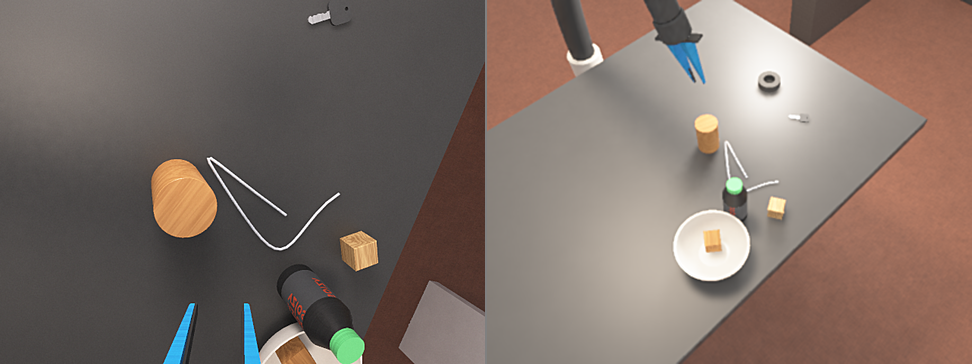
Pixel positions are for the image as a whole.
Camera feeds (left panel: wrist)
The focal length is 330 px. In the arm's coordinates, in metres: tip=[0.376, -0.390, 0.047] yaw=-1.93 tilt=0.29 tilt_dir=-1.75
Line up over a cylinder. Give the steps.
Cylinder: at (182, 199)
Where the gripper would land: (185, 212)
Error right in the picture ≈ -0.002 m
Error up in the picture ≈ 0.012 m
Picture right, in the arm's axes = (cos(yaw), sin(yaw)) = (cos(-1.93), sin(-1.93)) = (-0.352, -0.936)
Picture up, in the arm's axes = (-sin(yaw), cos(yaw)) = (0.936, -0.352)
Move = error right * picture right + error up * picture up = -0.002 * (-0.352, -0.936) + 0.012 * (0.936, -0.352) = (0.012, -0.002) m
New position = tip + move = (0.376, -0.390) + (0.012, -0.002) = (0.388, -0.392) m
Length of the move = sqrt(0.012^2 + (-0.002)^2) = 0.012 m
Lined up to begin with (within 0.02 m)? 0.012 < 0.02, so yes
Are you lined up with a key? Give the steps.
Key: at (334, 13)
Where the gripper would land: (185, 212)
Error right in the picture ≈ 0.172 m
Error up in the picture ≈ 0.178 m
Picture right, in the arm's axes = (cos(yaw), sin(yaw)) = (cos(-1.93), sin(-1.93)) = (-0.352, -0.936)
Picture up, in the arm's axes = (-sin(yaw), cos(yaw)) = (0.936, -0.352)
Move = error right * picture right + error up * picture up = 0.172 * (-0.352, -0.936) + 0.178 * (0.936, -0.352) = (0.106, -0.224) m
New position = tip + move = (0.376, -0.390) + (0.106, -0.224) = (0.482, -0.614) m
Length of the move = sqrt(0.106^2 + (-0.224)^2) = 0.248 m
Lined up (within 0.02 m)? 0.248 >= 0.02, so no
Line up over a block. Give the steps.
Block: at (358, 250)
Where the gripper would land: (185, 212)
Error right in the picture ≈ 0.211 m
Error up in the picture ≈ -0.086 m
Picture right, in the arm's axes = (cos(yaw), sin(yaw)) = (cos(-1.93), sin(-1.93)) = (-0.352, -0.936)
Picture up, in the arm's axes = (-sin(yaw), cos(yaw)) = (0.936, -0.352)
Move = error right * picture right + error up * picture up = 0.211 * (-0.352, -0.936) + (-0.086) * (0.936, -0.352) = (-0.155, -0.167) m
New position = tip + move = (0.376, -0.390) + (-0.155, -0.167) = (0.221, -0.557) m
Length of the move = sqrt((-0.155)^2 + (-0.167)^2) = 0.228 m
Lined up to begin with (within 0.02 m)? 0.228 >= 0.02, so no
